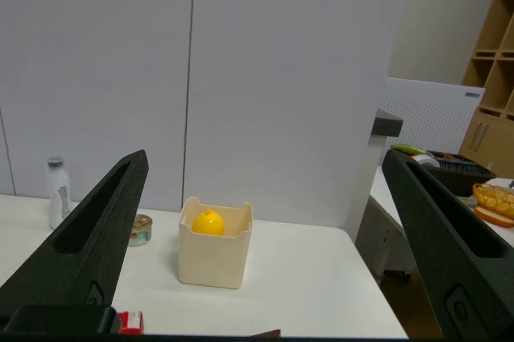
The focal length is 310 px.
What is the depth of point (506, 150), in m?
2.249
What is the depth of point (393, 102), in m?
1.426
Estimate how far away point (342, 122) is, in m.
0.658
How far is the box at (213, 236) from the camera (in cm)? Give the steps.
Real size ≈ 14.0 cm
Edge pixels: (208, 285), (217, 206)
Apparent size = √((217 − 208)² + (285 − 206)²) = 80 px
Depth = focal length × real size / apparent size = 310 × 14.0 / 80 = 54.2 cm
